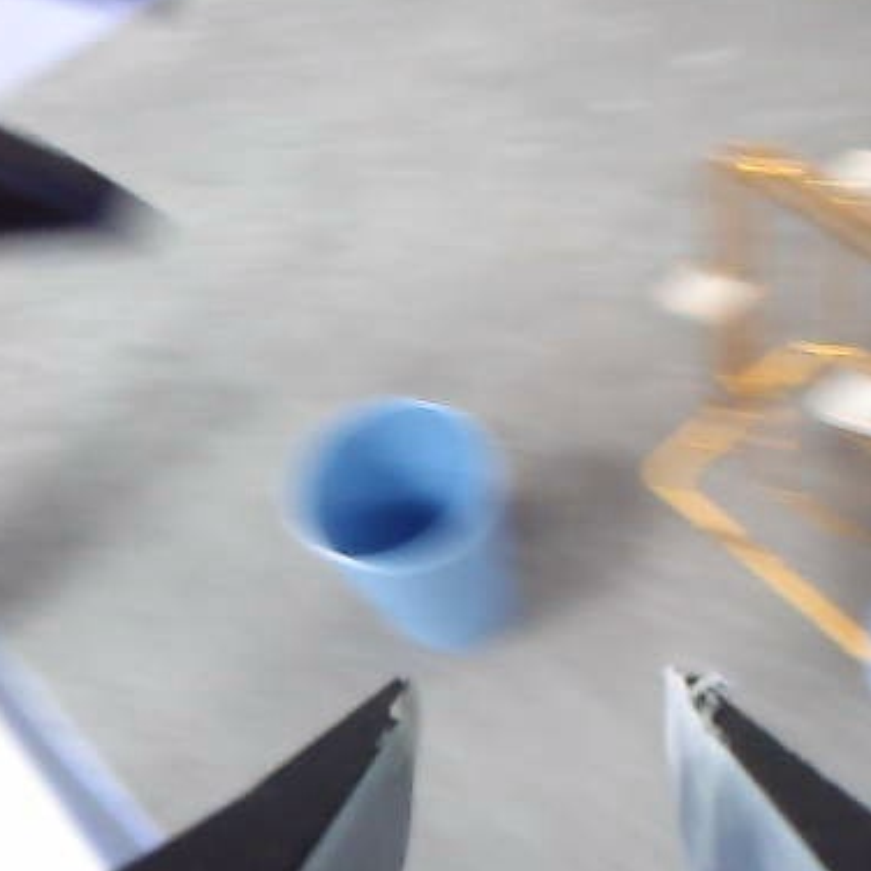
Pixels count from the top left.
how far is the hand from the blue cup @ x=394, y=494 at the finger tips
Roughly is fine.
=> roughly 0.37 m
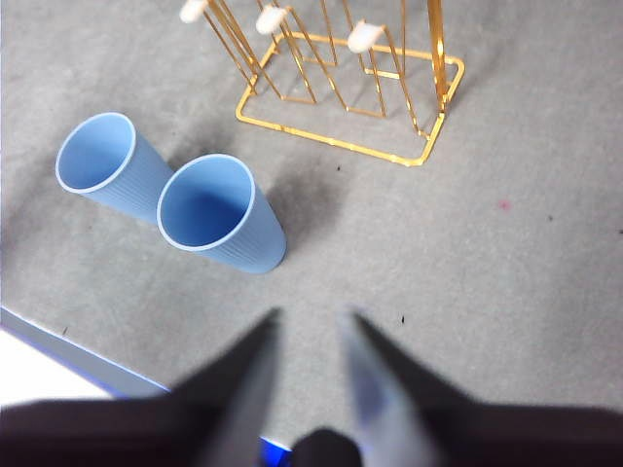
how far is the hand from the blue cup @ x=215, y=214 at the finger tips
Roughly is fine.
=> roughly 0.28 m
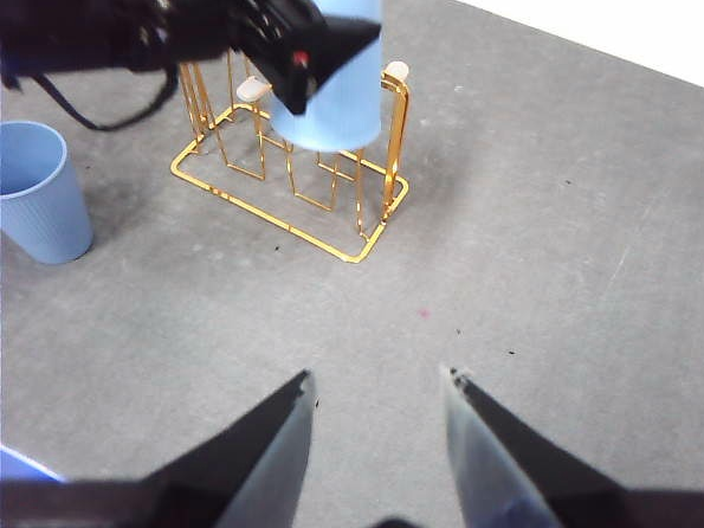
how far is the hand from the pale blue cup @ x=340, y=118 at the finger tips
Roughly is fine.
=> roughly 0.29 m
